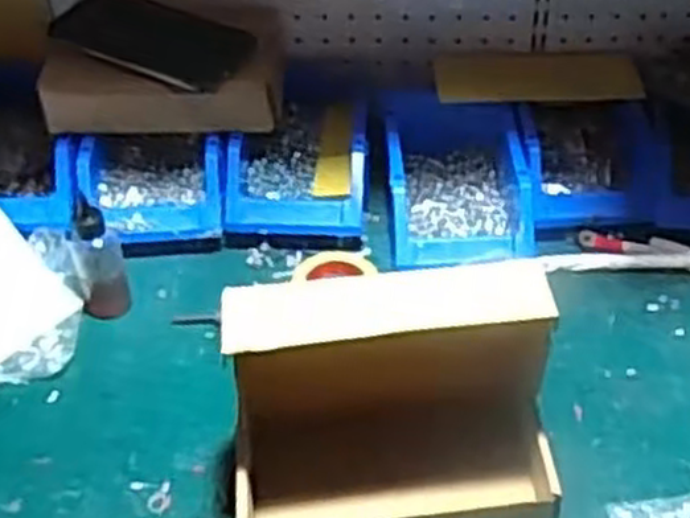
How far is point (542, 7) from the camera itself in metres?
0.923

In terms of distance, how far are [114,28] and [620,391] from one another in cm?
52.3

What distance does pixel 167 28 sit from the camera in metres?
0.889

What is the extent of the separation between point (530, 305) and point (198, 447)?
27.8 cm

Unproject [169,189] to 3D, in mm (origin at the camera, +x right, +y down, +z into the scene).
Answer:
(-151, -61, 911)

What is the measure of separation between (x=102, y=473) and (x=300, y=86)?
0.413 m

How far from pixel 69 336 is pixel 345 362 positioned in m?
0.235

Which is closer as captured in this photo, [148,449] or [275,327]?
[275,327]

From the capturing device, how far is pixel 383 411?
0.714 metres

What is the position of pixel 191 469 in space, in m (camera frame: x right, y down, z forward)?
(-0.104, 0.143, 0.731)

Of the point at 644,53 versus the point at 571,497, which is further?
the point at 644,53

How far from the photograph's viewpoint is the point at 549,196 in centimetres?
88.9

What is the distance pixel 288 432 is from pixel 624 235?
34.2cm

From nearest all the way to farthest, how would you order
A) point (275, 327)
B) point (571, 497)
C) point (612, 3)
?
point (275, 327) < point (571, 497) < point (612, 3)

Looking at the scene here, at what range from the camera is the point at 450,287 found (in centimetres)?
62.9

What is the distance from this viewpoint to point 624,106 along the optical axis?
914mm

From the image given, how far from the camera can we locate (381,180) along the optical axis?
86.7 cm

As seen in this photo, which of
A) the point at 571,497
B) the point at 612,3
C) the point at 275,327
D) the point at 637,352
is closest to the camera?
the point at 275,327

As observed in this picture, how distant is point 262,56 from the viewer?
868 millimetres

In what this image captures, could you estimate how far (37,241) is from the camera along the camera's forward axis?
0.859 meters

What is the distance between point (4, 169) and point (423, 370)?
438 millimetres

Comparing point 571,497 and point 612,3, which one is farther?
point 612,3

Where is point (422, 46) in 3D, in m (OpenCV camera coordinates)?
(0.072, -0.199, 0.955)
